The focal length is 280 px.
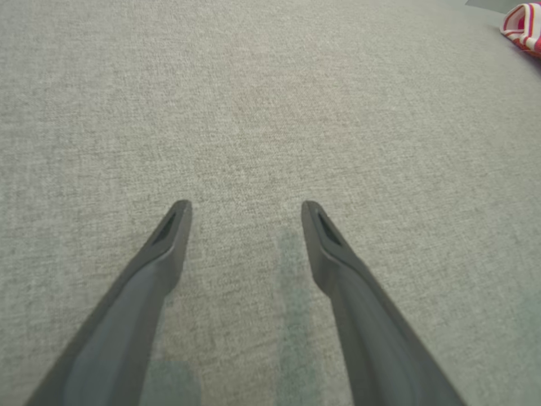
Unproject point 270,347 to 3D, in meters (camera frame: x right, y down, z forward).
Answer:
(0.000, 0.051, 0.099)

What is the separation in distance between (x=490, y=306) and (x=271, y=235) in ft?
0.369

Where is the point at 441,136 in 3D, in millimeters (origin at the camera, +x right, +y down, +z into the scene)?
(103, -41, 176)

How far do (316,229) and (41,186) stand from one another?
0.101 metres

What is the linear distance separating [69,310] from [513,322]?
0.193 meters

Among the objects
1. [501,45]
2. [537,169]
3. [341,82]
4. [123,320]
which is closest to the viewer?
[123,320]

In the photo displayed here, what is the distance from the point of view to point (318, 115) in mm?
151

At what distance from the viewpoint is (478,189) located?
16.7 cm

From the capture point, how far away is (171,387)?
0.278 feet

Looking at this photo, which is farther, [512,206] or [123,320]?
[512,206]

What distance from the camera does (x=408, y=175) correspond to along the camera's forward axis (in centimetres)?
15.2

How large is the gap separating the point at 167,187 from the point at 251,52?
4.06 inches

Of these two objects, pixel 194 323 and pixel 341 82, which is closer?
pixel 194 323

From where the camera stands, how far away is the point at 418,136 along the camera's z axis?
0.554ft

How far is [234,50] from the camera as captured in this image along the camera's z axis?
157 mm

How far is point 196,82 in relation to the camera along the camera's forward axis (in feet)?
0.447

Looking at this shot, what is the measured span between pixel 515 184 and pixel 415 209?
0.291ft

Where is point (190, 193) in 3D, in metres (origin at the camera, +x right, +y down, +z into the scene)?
(-0.033, -0.004, 0.110)

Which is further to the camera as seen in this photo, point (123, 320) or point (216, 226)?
point (216, 226)

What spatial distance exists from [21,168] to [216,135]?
80 millimetres

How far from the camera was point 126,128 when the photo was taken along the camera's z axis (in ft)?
0.371

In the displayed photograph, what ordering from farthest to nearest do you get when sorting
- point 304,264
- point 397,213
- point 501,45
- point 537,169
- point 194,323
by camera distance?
point 501,45 > point 537,169 > point 397,213 > point 304,264 > point 194,323

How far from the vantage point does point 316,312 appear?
0.109 metres
